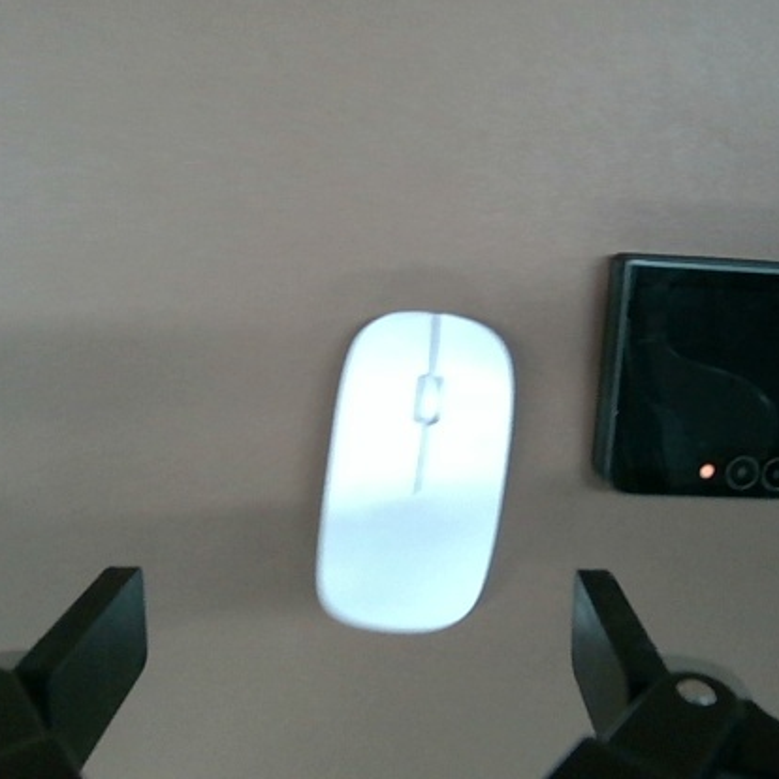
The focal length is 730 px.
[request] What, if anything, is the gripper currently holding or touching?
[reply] The gripper does not appear to be holding anything.
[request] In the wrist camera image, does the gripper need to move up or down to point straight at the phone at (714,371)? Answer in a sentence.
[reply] Go up to aim at the phone at (714,371).
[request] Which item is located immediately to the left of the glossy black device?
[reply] The white computer mouse
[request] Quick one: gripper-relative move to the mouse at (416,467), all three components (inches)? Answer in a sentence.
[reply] I'd say 0.6 inches to the right, 0.5 inches up and 2.8 inches forward.
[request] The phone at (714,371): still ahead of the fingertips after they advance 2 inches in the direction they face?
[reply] yes
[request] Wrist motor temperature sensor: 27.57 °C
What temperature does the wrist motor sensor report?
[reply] The wrist motor sensor reports a temperature of 27.57 °C.
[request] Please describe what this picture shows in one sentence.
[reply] A white computer mouse and a partly visible dark, glossy device resembling a folded phone lie on a plain greyish-brown surface, with two black gripper fingers at the lower edge of the view.
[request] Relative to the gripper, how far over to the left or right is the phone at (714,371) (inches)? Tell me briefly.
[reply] Just about 4.5 inches to the right.
